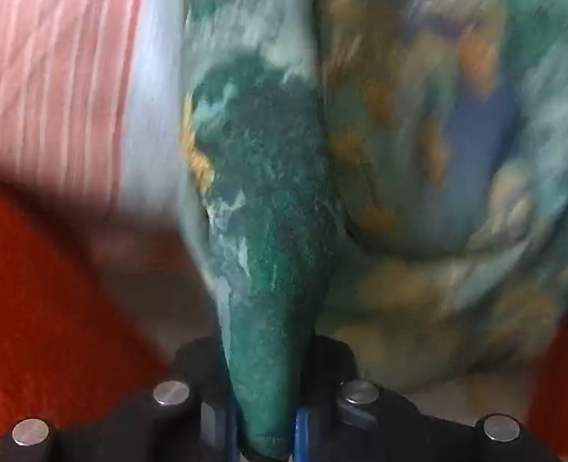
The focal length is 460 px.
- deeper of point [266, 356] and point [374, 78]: point [374, 78]
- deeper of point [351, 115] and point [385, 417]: point [351, 115]
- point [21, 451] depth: 6 centimetres
